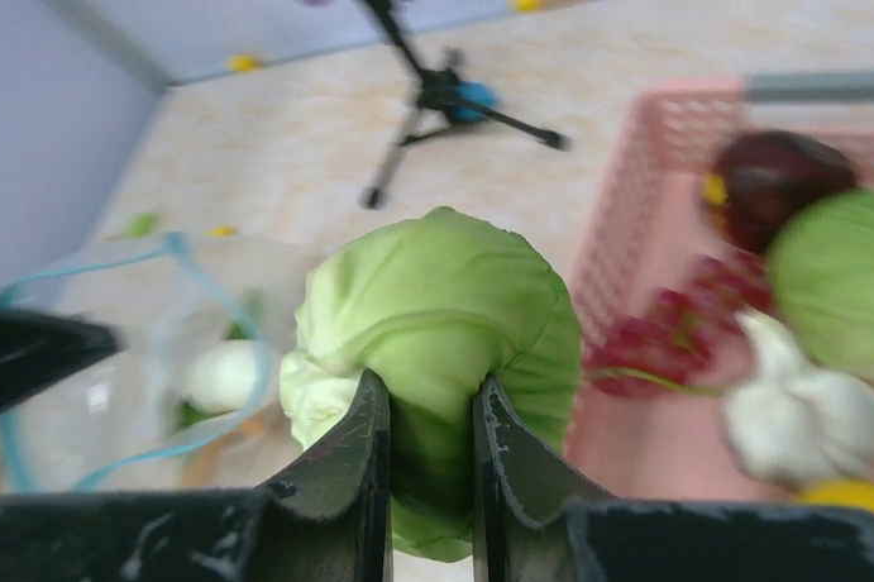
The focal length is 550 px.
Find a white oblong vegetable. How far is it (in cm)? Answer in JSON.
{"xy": [811, 423], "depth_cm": 28.0}
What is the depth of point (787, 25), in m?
0.428
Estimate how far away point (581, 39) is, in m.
0.518
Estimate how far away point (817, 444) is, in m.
0.278
